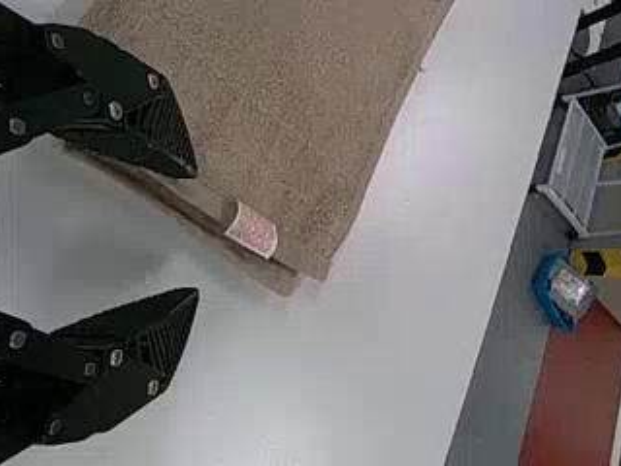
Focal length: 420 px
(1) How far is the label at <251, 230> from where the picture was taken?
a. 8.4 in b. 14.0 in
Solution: a
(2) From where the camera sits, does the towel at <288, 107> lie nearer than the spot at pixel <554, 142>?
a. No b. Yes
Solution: b
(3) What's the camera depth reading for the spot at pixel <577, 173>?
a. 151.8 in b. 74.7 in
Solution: b
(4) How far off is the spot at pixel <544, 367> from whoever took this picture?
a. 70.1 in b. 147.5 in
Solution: a
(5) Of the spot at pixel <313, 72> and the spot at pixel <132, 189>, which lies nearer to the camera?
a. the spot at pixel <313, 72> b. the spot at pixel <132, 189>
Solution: b
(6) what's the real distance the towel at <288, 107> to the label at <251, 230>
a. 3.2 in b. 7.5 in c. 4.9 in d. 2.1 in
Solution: a
